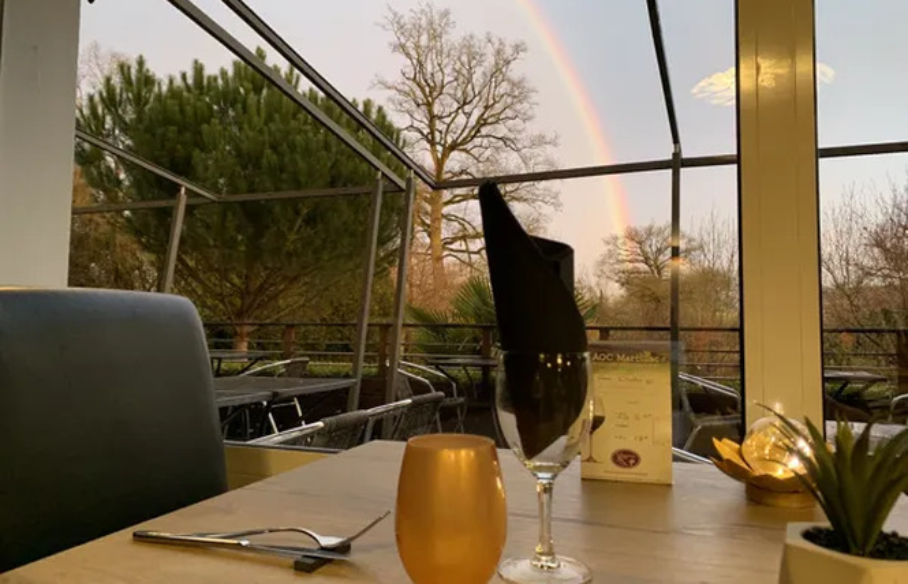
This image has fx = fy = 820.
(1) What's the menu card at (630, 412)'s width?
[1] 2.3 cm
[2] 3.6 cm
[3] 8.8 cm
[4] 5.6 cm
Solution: 3
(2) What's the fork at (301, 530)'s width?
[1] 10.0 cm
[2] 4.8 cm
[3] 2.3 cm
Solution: 3
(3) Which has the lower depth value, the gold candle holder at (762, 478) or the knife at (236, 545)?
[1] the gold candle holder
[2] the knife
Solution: 2
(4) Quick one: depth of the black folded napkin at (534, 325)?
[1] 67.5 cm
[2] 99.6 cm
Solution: 1
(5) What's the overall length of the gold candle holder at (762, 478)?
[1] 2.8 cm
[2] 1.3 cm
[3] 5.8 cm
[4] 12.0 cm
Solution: 4
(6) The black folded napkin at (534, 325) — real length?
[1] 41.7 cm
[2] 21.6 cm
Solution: 2
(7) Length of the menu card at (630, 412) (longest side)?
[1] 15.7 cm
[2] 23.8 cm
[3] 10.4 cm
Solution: 1
